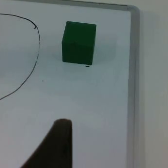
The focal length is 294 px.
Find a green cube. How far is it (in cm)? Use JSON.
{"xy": [79, 42], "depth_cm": 44.7}
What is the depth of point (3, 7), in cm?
57.5
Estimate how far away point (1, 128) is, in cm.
40.5
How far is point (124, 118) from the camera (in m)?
0.416
